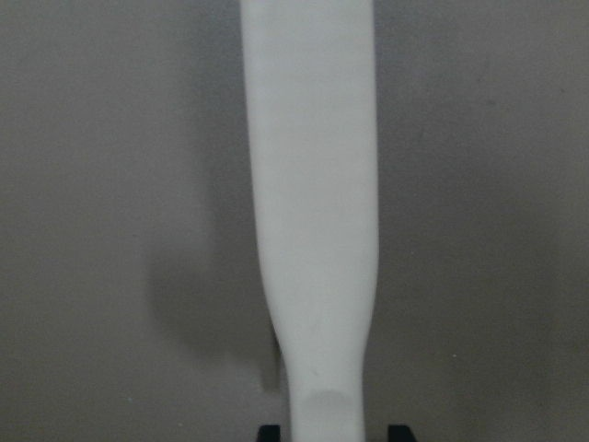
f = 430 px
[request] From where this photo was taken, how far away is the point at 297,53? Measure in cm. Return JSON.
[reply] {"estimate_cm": 12.3}
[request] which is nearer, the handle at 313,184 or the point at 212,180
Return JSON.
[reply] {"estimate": "handle at 313,184"}
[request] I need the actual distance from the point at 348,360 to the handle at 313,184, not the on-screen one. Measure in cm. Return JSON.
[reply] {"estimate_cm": 5.5}
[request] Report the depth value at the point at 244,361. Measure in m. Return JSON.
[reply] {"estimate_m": 0.192}
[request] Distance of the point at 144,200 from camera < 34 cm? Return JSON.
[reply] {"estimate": true}
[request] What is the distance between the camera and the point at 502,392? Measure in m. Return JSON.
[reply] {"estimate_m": 0.189}
